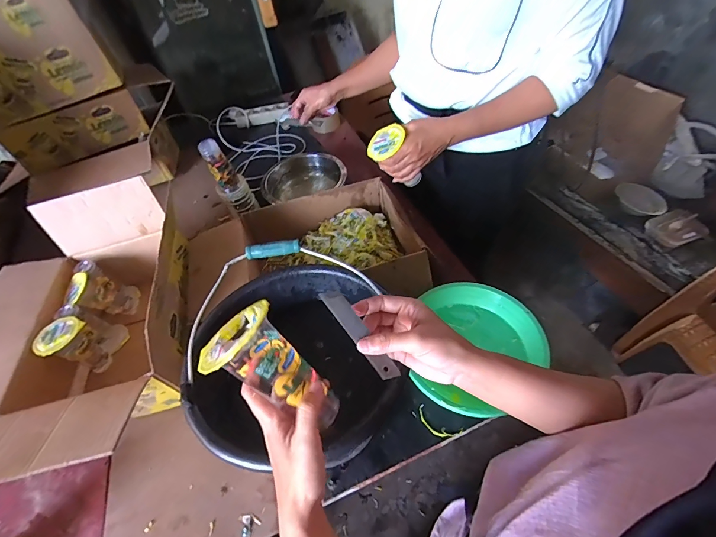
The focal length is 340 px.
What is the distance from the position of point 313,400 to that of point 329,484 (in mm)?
325

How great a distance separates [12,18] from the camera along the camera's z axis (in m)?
0.753

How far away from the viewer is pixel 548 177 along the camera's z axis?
1441 millimetres

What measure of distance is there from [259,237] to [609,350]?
1.344 meters

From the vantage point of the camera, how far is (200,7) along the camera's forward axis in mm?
1146

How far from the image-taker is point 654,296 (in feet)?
3.780

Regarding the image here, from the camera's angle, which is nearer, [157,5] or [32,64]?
[32,64]

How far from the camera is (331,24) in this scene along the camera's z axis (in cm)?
173.2

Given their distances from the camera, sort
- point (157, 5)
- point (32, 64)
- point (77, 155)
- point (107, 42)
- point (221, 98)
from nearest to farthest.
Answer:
point (32, 64) → point (77, 155) → point (107, 42) → point (221, 98) → point (157, 5)

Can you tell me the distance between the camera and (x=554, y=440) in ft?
1.054

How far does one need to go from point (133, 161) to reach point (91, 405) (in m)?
0.738

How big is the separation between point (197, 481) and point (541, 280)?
5.026 feet

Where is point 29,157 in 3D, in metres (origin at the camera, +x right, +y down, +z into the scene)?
(-0.845, -0.287, 0.876)

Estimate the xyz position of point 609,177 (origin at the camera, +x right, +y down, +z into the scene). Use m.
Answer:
(1.022, -0.369, 1.384)

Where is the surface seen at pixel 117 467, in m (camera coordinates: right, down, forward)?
(-0.398, 0.329, 0.564)

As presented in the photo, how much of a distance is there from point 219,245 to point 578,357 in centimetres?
136.9

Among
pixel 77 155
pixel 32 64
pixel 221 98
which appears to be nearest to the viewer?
pixel 32 64

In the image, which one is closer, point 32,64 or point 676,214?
point 32,64

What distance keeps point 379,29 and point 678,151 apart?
1566 mm

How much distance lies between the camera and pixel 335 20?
1735 millimetres

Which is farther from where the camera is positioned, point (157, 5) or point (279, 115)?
point (157, 5)

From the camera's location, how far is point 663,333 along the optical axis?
1073 millimetres

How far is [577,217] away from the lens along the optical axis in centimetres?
136.2
